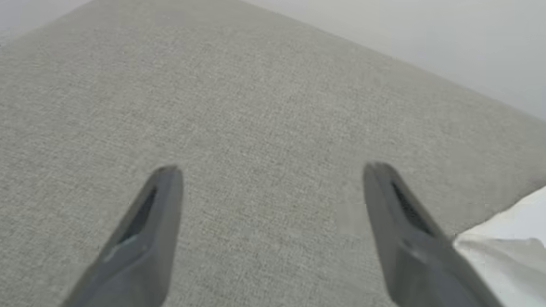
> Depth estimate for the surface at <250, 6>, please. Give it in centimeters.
Estimated at 47.8 cm.
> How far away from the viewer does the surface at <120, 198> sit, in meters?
0.239 m from the camera.
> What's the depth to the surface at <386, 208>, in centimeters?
Somewhere near 9.0 cm.
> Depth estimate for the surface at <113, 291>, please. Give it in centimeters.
7.4 cm from the camera.
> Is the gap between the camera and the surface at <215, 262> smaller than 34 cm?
yes
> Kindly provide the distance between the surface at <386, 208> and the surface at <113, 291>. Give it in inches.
About 2.0 in, straight-line.
